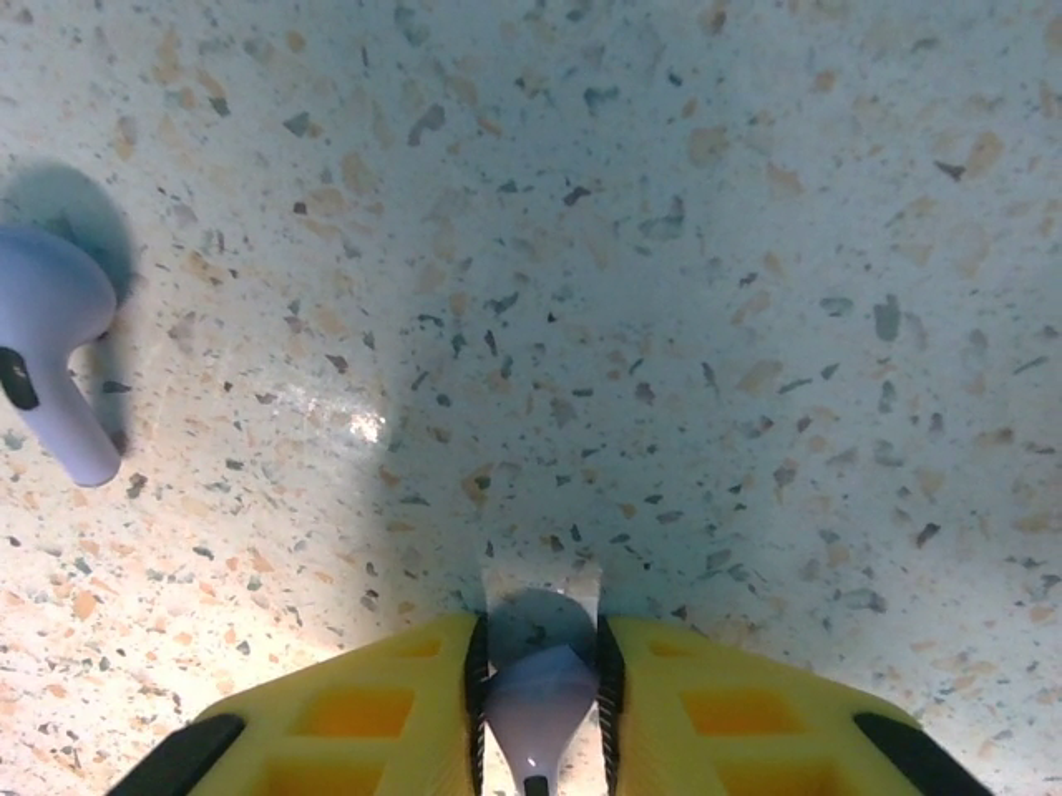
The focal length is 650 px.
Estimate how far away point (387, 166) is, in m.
0.070
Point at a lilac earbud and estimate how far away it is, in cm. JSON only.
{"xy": [57, 297], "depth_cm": 6.9}
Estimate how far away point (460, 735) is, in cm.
6.6
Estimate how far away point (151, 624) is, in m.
0.097
